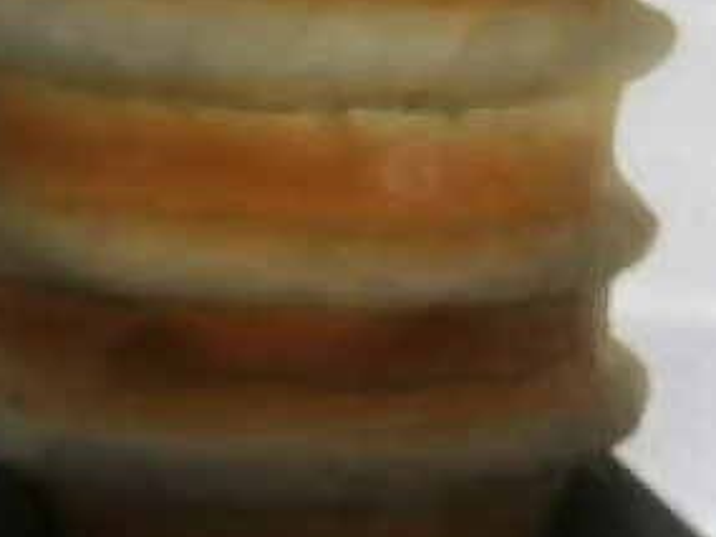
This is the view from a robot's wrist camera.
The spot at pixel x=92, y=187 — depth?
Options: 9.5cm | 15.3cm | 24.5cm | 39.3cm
9.5cm
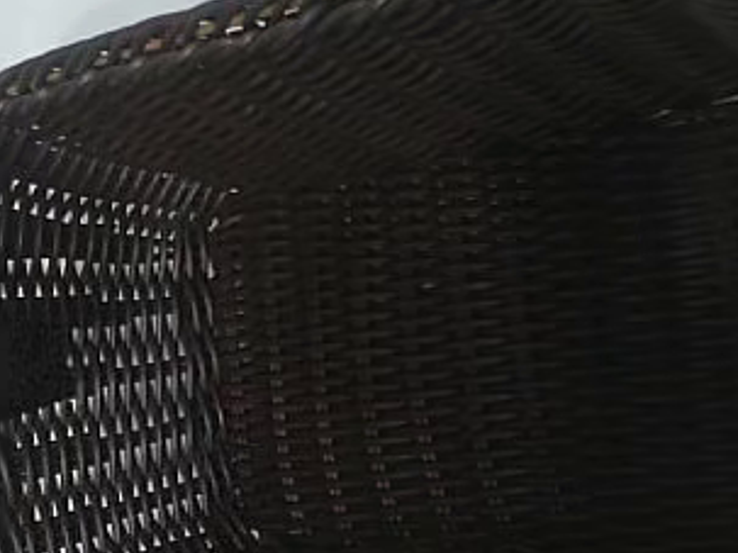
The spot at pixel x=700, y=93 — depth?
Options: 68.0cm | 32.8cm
32.8cm
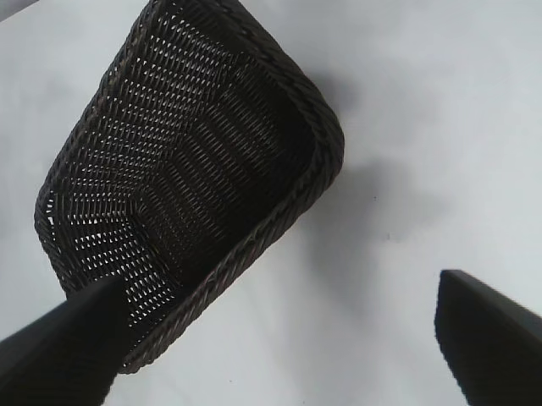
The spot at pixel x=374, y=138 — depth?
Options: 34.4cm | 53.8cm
34.4cm
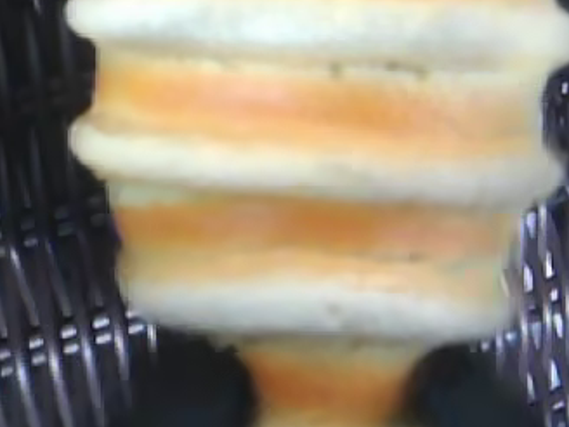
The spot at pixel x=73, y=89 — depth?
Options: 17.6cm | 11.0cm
17.6cm
